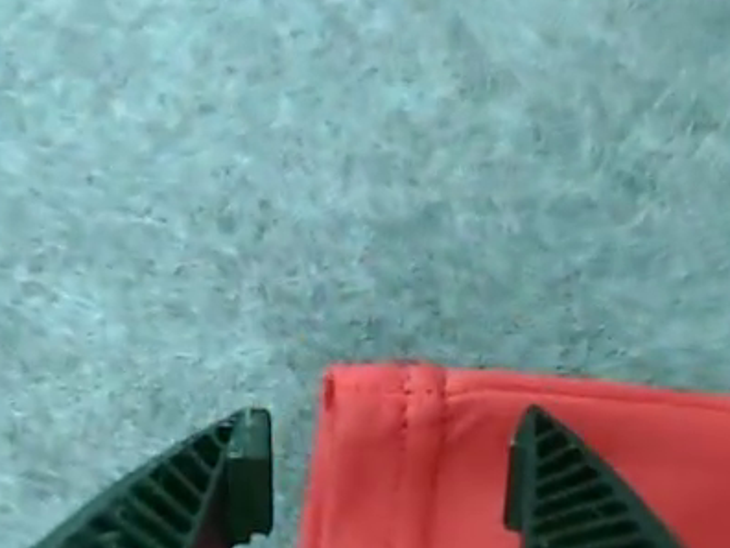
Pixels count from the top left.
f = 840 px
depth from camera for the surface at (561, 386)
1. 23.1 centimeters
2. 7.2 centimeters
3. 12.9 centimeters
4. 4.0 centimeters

3.

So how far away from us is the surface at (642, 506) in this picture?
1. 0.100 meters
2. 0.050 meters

1.

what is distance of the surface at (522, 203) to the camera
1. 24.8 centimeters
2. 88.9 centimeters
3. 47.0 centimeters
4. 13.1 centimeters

4.

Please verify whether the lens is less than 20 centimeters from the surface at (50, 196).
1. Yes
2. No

1.

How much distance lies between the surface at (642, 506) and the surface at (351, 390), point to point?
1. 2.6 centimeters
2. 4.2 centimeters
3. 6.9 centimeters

2.

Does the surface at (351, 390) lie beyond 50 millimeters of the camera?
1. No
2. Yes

2.

